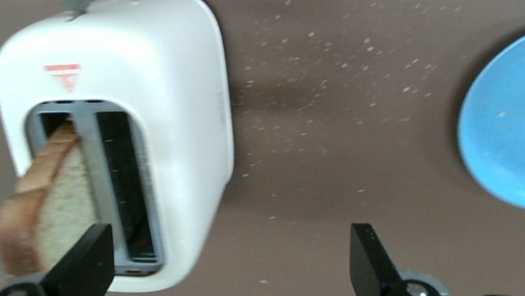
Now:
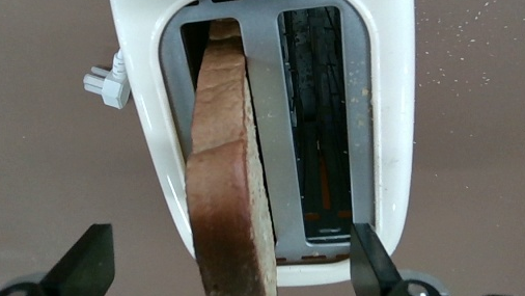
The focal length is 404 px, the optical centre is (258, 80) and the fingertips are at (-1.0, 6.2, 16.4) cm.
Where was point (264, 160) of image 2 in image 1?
[97, 201]
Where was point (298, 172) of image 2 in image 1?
[120, 211]
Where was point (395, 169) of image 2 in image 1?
[173, 215]
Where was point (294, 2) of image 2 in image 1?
[101, 107]
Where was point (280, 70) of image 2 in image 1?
[99, 145]
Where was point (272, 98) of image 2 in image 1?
[95, 161]
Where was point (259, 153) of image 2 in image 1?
[92, 196]
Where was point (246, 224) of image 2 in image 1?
[30, 236]
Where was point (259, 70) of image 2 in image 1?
[87, 144]
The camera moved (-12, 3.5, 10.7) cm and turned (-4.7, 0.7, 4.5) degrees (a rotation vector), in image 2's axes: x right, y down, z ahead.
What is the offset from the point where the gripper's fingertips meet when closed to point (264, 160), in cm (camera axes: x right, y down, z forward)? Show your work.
Same point in image 1: (97, 201)
Lens distortion: small
Corrected for the turn = (97, 201) rotated by (4.7, -0.7, -4.5) degrees = (103, 178)
Shift in x = 103 - 264 = -161 px
Pixels from centre = 103 - 258 = -155 px
Depth = (focal length * move right - pixels from centre * move ahead) / shift = (404 * (-12) - (-155) * 10.7) / (-161) = (-4848 - (-1658.5)) / (-161) = -3189.5 / (-161) = 19.8 cm
Right of the camera = (x - centre x) * depth / focal length = (264 - 258) * 19.8 / 404 = 0.3 cm
Down from the camera = (y - centre y) * depth / focal length = (160 - 80) * 19.8 / 404 = 3.9 cm
Offset = (right, down, depth) - fingertips = (0.3, 3.9, 19.8) - (-1.0, 6.2, 16.4) = (1.3, -2.3, 3.4) cm
Between the fingers? no
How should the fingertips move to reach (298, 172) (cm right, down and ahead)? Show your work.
Same point in image 1: (120, 211)
Lens distortion: small
Corrected for the turn = (120, 211) rotated by (4.7, -0.7, -4.5) degrees = (127, 186)
Shift in x = 127 - 298 = -171 px
Pixels from centre = 127 - 258 = -131 px
Depth = (focal length * move right - pixels from centre * move ahead) / shift = (404 * (-12) - (-131) * 10.7) / (-171) = (-4848 - (-1401.7)) / (-171) = -3446.3 / (-171) = 20.2 cm
Right of the camera = (x - centre x) * depth / focal length = (298 - 258) * 20.2 / 404 = 2.0 cm
Down from the camera = (y - centre y) * depth / focal length = (172 - 80) * 20.2 / 404 = 4.6 cm
Offset = (right, down, depth) - fingertips = (2.0, 4.6, 20.2) - (-1.0, 6.2, 16.4) = (3.0, -1.6, 3.8) cm
Between the fingers? no
